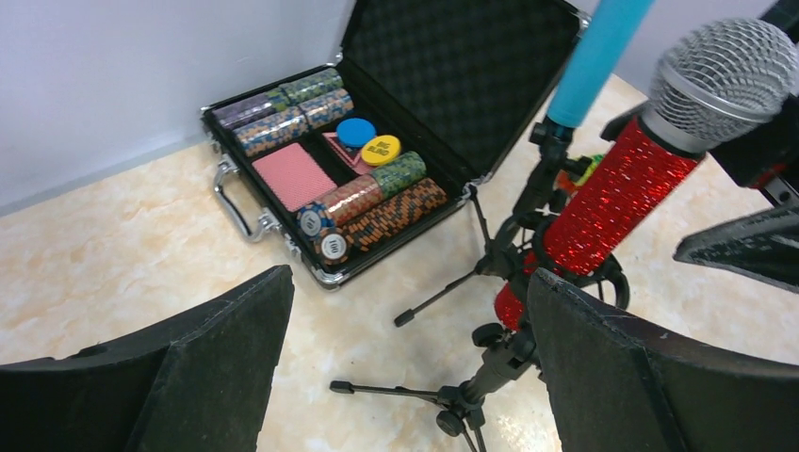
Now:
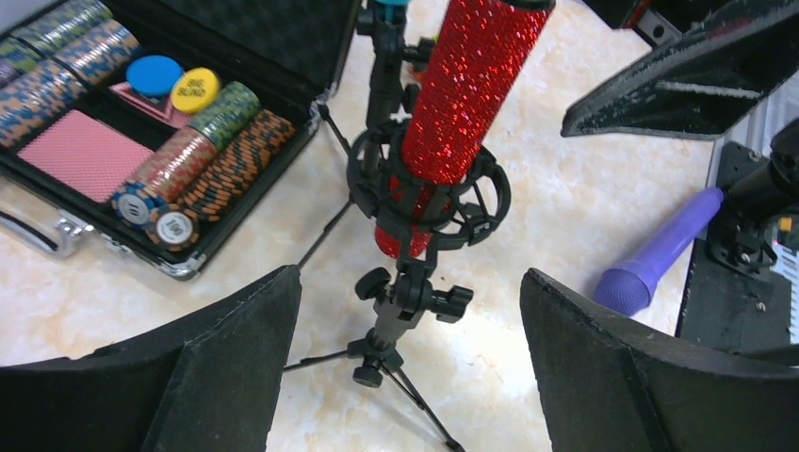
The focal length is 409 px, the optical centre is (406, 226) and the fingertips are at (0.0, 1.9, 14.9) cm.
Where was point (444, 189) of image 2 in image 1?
[572, 276]
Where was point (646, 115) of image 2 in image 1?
[759, 262]
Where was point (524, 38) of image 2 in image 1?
[673, 176]
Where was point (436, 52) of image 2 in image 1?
[598, 169]
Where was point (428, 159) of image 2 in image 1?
[564, 249]
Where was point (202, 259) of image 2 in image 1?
[346, 276]
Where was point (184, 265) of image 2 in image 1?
[332, 276]
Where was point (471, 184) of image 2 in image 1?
[596, 280]
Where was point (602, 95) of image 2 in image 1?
[717, 234]
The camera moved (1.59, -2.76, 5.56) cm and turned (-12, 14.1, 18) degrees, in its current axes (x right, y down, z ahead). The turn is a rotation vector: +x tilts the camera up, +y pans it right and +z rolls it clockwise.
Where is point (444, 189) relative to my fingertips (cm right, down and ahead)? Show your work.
Match in image 1: (572, 276)
Lens distortion: small
Corrected for the turn = (572, 276) rotated by (12, -14.1, -18) degrees = (459, 155)
Disparity in y = 155 - 189 = -34 px
Pixels from centre = 155 - 226 = -71 px
Depth = (focal length × move down - pixels from centre × move ahead) / disparity = (409 × (-2.76) - (-71) × 5.56) / (-34) = (-1128.84 - (-394.76)) / (-34) = -734.08 / (-34) = 21.6 cm
Right of the camera = (x - centre x) × depth / focal length = (444 - 406) × 21.6 / 409 = 2.0 cm
Down from the camera = (y - centre y) × depth / focal length = (189 - 226) × 21.6 / 409 = -2.0 cm
From the fingertips = (right, down, depth) - fingertips = (2.0, -2.0, 21.6) - (0.0, 1.9, 14.9) = (2.0, -3.9, 6.7) cm
Between the fingers? no
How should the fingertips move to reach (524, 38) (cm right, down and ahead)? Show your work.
Match in image 1: (673, 176)
Lens distortion: small
Corrected for the turn = (673, 176) rotated by (12, -14.1, -18) degrees = (522, 35)
Disparity in y = 35 - 38 = -3 px, too small to triangulate
Depth ≈ 15.9 cm
Right of the camera = (x - centre x) × depth / focal length = (524 - 406) × 15.9 / 409 = 4.6 cm
Down from the camera = (y - centre y) × depth / focal length = (38 - 226) × 15.9 / 409 = -7.3 cm
From the fingertips = (right, down, depth) - fingertips = (4.6, -7.3, 15.9) - (0.0, 1.9, 14.9) = (4.6, -9.2, 1.0) cm
Between the fingers? no
